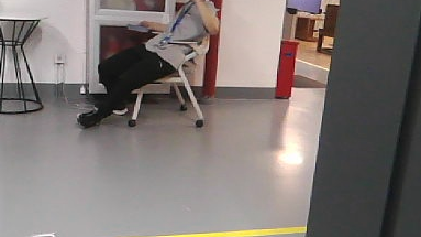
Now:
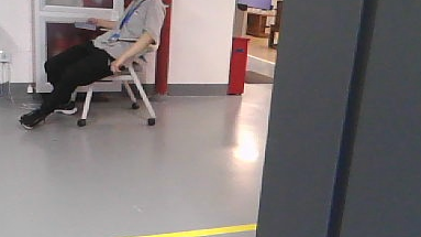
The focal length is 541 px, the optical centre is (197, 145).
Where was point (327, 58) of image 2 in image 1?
[383, 62]
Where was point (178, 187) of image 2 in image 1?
[226, 188]
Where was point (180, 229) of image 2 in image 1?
[228, 229]
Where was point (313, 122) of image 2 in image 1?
[368, 125]
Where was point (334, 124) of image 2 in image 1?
[389, 127]
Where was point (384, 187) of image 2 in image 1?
out of view
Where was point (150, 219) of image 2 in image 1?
[198, 218]
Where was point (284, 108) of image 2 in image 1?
[337, 111]
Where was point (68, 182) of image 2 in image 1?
[120, 180]
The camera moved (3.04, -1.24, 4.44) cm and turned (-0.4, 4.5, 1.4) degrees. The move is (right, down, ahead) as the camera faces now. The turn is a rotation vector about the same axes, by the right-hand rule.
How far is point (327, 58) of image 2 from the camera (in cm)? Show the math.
In image 1: (383, 62)
Lens distortion: small
Corrected for the turn = (383, 62) rotated by (0.4, -4.5, -1.4) degrees = (335, 56)
Shift in x = 335 − 327 = 8 px, too small to triangulate
Depth ≈ 141.6 cm
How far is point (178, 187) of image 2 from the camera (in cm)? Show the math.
In image 1: (226, 188)
Lens distortion: small
Corrected for the turn = (226, 188) rotated by (0.4, -4.5, -1.4) degrees = (184, 184)
Shift in x = 184 − 178 = 6 px, too small to triangulate
Depth ≈ 282.3 cm
